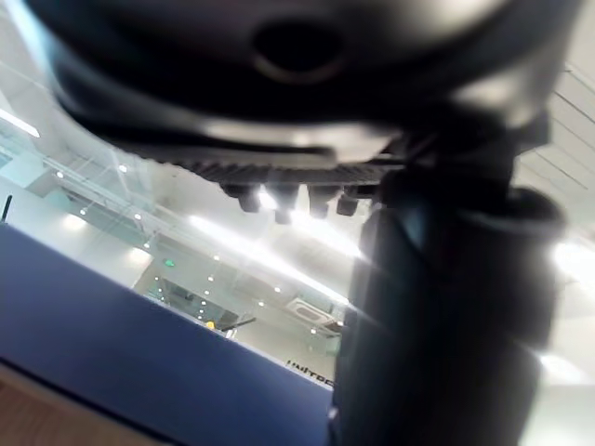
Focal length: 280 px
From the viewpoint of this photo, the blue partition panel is 67 mm away.
